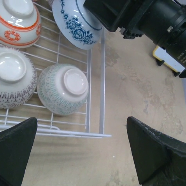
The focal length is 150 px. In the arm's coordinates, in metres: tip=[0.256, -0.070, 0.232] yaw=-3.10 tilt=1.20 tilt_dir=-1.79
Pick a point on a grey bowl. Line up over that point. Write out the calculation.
Grey bowl: pixel (2, 76)
Where the gripper would land: (26, 130)
Error right in the picture ≈ -0.068 m
Error up in the picture ≈ 0.071 m
Picture right, in the arm's axes = (cos(yaw), sin(yaw)) = (cos(-3.10), sin(-3.10)) = (-0.999, -0.042)
Picture up, in the arm's axes = (-sin(yaw), cos(yaw)) = (0.042, -0.999)
Move = error right · picture right + error up · picture up = -0.068 · (-0.999, -0.042) + 0.071 · (0.042, -0.999) = (0.071, -0.068) m
New position = tip + move = (0.256, -0.070) + (0.071, -0.068) = (0.327, -0.138) m
Length of the move = √(0.071² + (-0.068)²) = 0.098 m
Lined up already (within 0.02 m)? 0.098 ≥ 0.02, so no
